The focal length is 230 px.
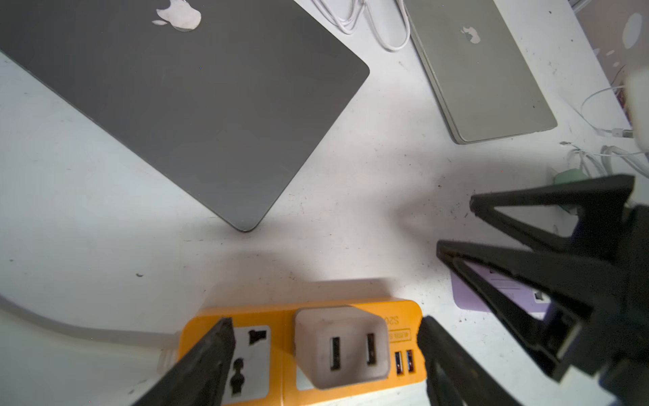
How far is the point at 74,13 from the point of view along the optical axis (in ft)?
0.553

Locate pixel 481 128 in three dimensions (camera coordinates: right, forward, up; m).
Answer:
(0.197, 0.282, 0.082)

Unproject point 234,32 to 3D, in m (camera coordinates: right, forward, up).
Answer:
(-0.081, 0.207, 0.142)

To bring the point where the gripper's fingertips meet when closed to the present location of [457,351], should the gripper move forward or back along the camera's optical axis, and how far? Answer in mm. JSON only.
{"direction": "back", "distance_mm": 22}

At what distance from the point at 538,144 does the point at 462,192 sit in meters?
0.188

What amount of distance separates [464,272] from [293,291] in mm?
118

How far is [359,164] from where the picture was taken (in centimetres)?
22.3

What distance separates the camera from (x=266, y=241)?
17.6 centimetres

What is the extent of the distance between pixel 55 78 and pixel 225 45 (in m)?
0.118

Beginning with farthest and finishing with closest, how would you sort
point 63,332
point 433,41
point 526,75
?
point 526,75
point 433,41
point 63,332

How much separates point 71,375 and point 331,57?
0.293m

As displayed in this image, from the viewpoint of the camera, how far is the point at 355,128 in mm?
233

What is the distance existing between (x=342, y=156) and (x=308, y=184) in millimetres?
45

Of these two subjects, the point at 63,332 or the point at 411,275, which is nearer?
the point at 63,332

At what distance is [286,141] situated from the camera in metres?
0.194

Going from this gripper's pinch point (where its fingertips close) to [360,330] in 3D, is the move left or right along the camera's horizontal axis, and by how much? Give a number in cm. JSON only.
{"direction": "right", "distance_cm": 1.7}

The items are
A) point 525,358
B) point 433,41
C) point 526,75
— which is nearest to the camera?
point 525,358

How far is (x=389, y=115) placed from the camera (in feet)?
0.833

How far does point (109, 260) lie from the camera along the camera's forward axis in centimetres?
14.3

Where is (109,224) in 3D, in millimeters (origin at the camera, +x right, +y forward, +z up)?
(-140, 148, -16)

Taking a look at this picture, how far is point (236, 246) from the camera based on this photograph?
168mm

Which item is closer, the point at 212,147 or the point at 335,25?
the point at 212,147

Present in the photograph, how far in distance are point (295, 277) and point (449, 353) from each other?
0.120m

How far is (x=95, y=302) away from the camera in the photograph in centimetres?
13.6

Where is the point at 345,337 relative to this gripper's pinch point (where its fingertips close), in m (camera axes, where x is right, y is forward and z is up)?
(0.010, 0.009, -0.009)

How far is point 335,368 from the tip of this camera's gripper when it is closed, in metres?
0.022

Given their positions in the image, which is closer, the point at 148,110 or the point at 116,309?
the point at 116,309
